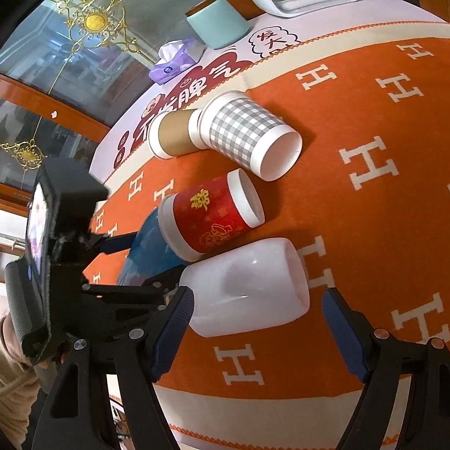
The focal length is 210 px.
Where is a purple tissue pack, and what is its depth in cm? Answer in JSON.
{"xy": [173, 64], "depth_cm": 36.5}
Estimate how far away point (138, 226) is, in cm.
31.0
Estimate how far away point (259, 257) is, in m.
0.14
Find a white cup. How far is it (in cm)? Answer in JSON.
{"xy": [254, 286], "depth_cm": 13.8}
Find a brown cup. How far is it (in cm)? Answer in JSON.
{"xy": [173, 135], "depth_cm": 22.9}
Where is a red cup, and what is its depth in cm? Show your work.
Position in the image: (204, 216)
Edge pixels: (199, 184), (221, 244)
Apparent size = √((221 − 199)² + (244 − 184)²) = 64 px
Real size ≈ 5.5 cm
Distance = focal length × real size / apparent size = 210 × 5.5 / 64 = 18.0 cm
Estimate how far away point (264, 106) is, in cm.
23.6
